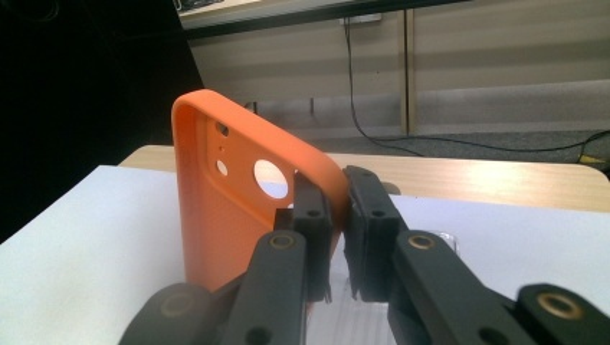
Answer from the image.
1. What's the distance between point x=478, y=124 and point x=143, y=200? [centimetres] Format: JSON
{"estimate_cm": 157.9}
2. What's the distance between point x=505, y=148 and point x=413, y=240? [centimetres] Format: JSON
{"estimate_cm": 162.3}
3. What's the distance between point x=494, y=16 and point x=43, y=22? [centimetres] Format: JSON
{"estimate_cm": 161.8}
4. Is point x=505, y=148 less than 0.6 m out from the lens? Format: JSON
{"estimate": false}
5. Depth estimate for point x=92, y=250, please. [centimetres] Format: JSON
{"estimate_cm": 42.4}
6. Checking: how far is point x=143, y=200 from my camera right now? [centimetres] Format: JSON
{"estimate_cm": 48.8}
